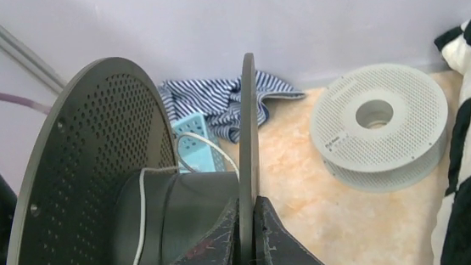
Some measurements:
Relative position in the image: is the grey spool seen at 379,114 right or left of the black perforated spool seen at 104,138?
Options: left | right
right
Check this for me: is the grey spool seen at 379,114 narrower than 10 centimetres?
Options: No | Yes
No
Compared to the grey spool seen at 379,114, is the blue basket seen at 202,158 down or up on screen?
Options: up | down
down
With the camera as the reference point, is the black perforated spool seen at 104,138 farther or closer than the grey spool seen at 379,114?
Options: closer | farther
closer
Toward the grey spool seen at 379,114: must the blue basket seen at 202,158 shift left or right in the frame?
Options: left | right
right
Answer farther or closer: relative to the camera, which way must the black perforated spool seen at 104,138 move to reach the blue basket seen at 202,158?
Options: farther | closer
farther
